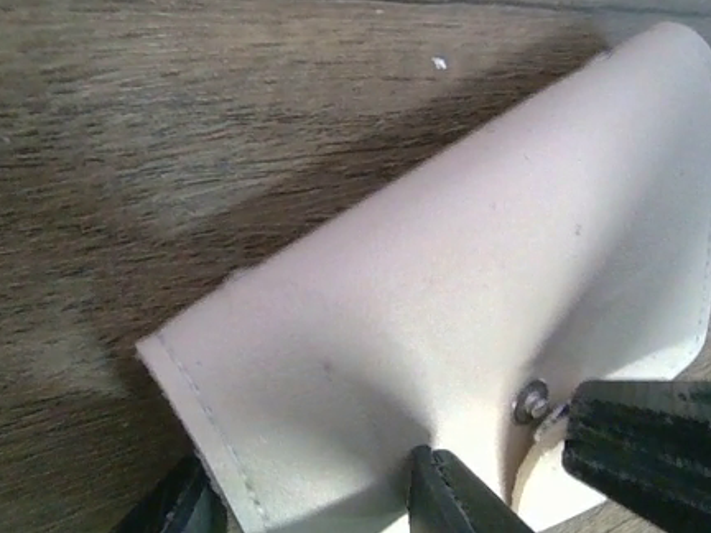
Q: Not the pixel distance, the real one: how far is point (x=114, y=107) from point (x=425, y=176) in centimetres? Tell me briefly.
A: Around 4.6 centimeters, point to point.
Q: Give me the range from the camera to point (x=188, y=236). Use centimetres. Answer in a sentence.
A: It's 8.3 centimeters away.
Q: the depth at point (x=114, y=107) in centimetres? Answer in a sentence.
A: That's 7.2 centimeters.
